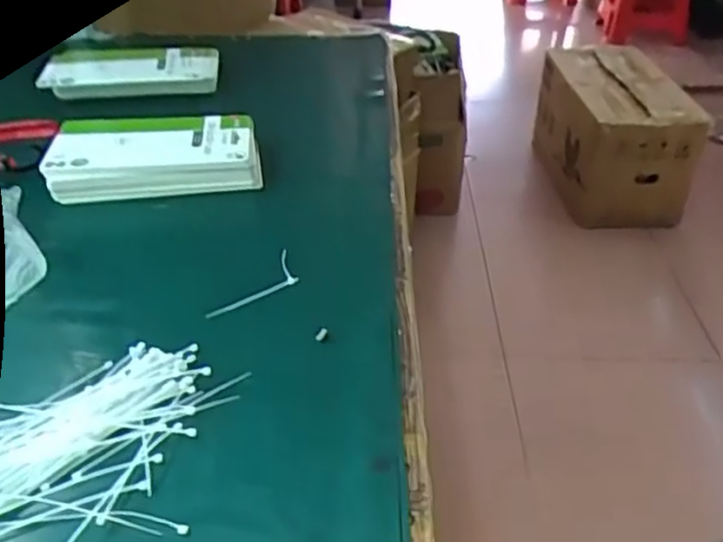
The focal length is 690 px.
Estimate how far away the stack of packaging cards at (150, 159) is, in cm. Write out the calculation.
Edge pixels: (38, 167), (258, 149)
True size ≈ 20.8 cm
Apparent size = √((258 − 38)² + (167 − 149)²) = 221 px
Depth = focal length × true size / apparent size = 690 × 20.8 / 221 = 64.9 cm
